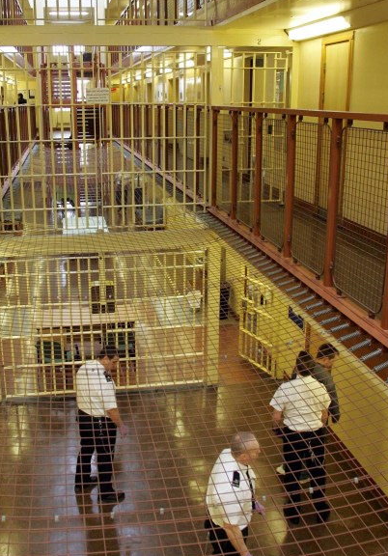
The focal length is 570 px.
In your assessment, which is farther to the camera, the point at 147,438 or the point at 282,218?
the point at 147,438

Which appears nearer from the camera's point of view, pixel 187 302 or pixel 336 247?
pixel 336 247

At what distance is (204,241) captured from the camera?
570 centimetres

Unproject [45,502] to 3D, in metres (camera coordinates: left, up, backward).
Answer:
(1.30, -1.95, -5.06)

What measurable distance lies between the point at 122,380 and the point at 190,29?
4369 millimetres

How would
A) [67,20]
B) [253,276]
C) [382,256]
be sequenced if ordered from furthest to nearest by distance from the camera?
[67,20] > [253,276] > [382,256]

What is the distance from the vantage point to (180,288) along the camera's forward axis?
276 inches

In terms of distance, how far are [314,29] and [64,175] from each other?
299 cm

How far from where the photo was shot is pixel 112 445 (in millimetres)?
4636

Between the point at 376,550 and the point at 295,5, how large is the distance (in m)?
4.41

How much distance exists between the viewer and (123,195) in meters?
6.12

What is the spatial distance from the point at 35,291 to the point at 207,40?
3.30m

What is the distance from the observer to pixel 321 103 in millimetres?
6412

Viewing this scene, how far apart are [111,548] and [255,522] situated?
114 cm

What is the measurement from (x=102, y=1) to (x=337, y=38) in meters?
11.4

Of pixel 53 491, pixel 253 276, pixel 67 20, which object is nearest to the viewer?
pixel 253 276

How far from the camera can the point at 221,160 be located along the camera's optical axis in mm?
5731

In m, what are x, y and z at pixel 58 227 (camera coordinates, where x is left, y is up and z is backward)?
(1.47, 0.55, -6.03)

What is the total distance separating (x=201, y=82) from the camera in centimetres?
677

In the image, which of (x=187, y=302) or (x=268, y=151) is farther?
(x=187, y=302)

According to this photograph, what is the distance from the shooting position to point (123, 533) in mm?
4922

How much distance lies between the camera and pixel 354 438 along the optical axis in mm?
4985

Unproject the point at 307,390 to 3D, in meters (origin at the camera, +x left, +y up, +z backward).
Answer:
(-0.67, -0.66, -3.53)
